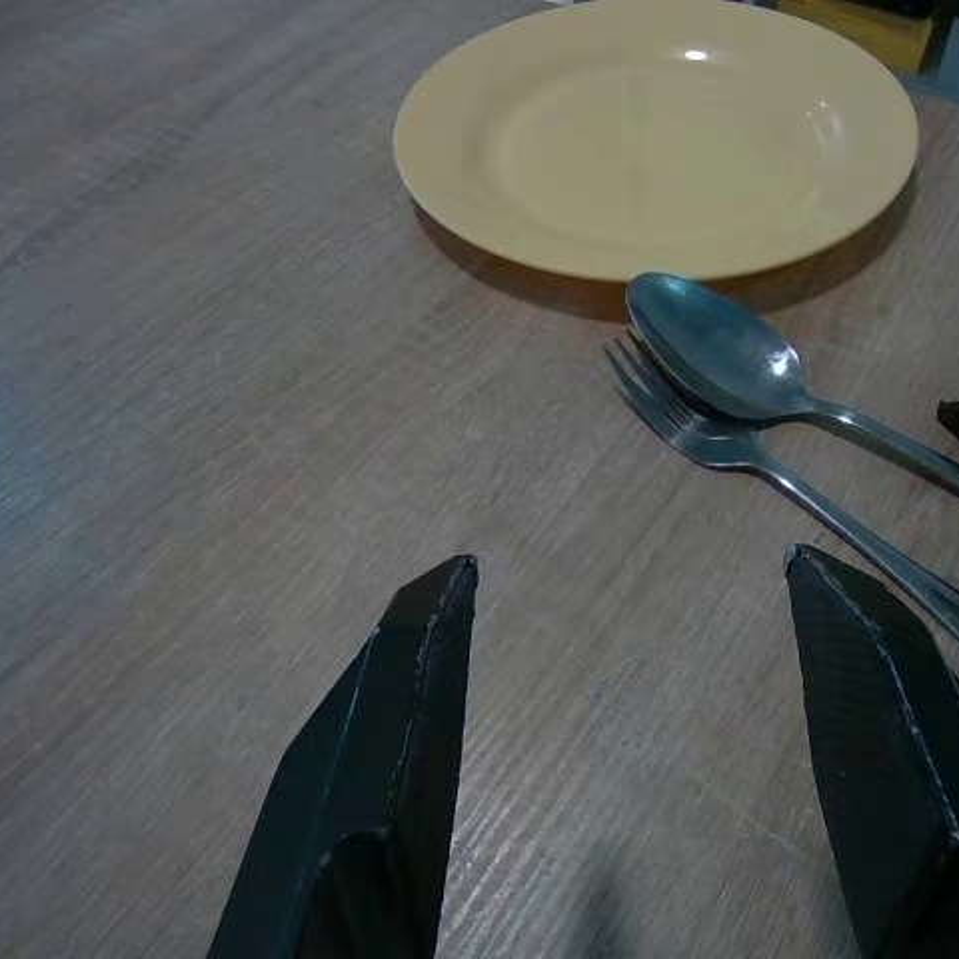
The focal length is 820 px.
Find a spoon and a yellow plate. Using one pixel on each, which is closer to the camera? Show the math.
Spoon: at (724, 354), depth: about 24.4 cm
Yellow plate: at (608, 138), depth: about 33.4 cm
Comparison: 24.4 < 33.4
Closer to the camera: spoon
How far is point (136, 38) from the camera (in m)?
0.418
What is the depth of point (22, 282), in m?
0.300
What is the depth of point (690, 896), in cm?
16.8
